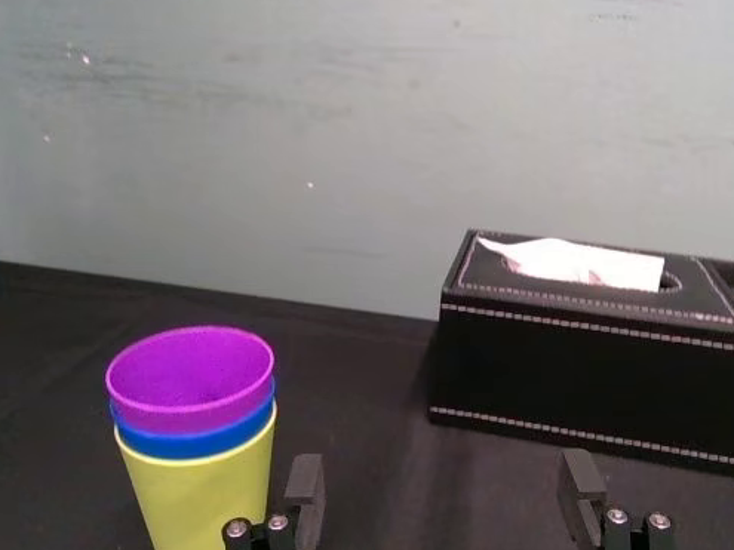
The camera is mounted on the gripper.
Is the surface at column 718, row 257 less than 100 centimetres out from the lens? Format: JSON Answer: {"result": true}
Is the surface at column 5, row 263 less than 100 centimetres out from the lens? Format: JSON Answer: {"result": true}
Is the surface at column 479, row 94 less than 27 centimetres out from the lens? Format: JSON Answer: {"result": false}
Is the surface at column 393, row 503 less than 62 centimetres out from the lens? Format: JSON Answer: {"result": true}
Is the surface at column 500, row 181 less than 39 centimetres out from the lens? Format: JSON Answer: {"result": false}
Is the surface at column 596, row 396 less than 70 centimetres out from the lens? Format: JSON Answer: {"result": true}
